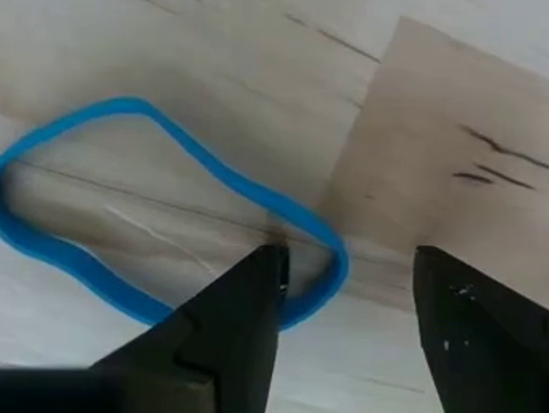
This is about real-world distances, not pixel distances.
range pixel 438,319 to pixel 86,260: 6.8 cm
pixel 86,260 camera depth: 10.5 cm
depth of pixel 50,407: 3.7 cm
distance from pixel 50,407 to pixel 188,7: 7.1 cm
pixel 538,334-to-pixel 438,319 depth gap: 2.3 cm
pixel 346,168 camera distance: 10.1 cm
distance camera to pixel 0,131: 9.6 cm
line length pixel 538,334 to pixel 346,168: 4.6 cm
